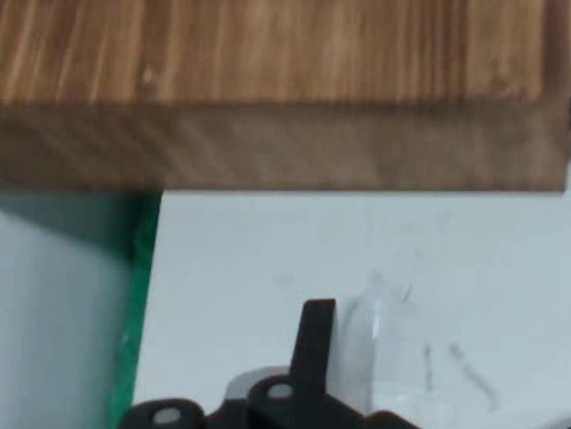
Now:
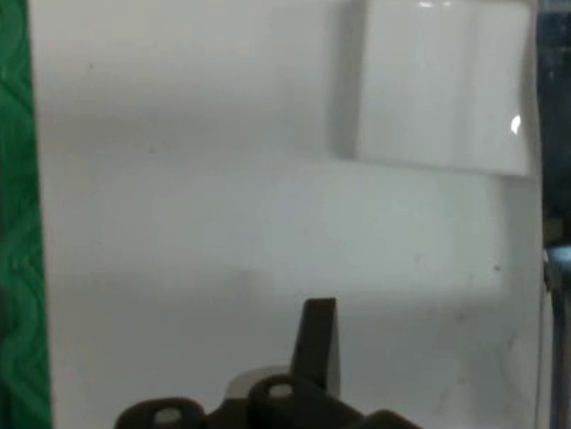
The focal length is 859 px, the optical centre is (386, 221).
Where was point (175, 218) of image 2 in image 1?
out of view
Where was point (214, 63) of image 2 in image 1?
[210, 394]
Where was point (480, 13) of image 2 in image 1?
hidden
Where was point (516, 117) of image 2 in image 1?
hidden
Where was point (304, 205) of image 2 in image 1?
out of view
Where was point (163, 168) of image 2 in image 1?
out of view
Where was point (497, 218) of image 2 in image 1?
out of view
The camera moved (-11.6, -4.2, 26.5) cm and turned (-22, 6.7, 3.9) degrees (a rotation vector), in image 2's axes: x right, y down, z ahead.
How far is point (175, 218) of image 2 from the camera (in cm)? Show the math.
Same point in image 1: out of view, so can't triangulate
Depth ≈ 23.0 cm
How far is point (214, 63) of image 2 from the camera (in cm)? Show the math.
Same point in image 1: (210, 394)
Lens distortion: small
Corrected for the turn = (210, 394) rotated by (22, -6.7, -3.9) degrees = (104, 76)
Parallax in x = 104 − 214 = -110 px
Pixels from centre = 104 − 386 = -282 px
Depth = (focal length × move right − pixels from centre × move ahead) ÷ parallax = (859 × (-11.6) − (-282) × 26.5) ÷ (-110) = (-9964.4 − (-7473)) ÷ (-110) = -2491.4 ÷ (-110) = 22.6 cm
